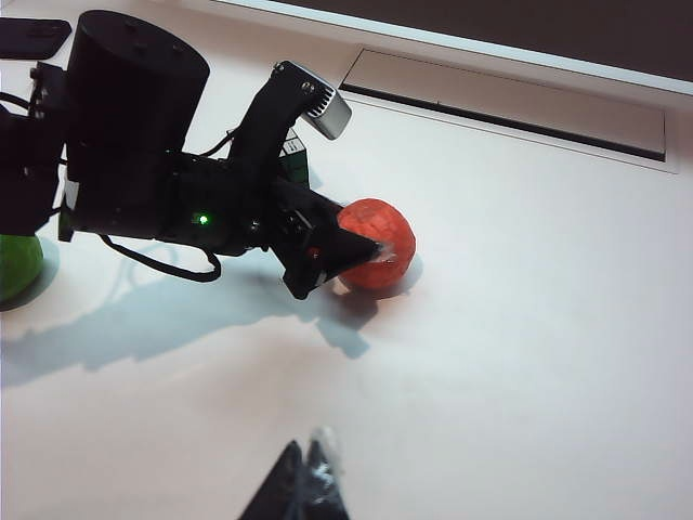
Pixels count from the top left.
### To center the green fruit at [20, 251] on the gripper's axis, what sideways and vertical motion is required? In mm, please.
Left: 257 millimeters, down: 116 millimeters

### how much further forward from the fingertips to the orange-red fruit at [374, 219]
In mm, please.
Roughly 273 millimeters

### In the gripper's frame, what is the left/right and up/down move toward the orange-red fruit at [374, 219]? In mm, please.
Right: 19 millimeters, down: 89 millimeters

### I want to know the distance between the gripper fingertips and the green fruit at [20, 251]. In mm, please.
Roughly 388 millimeters

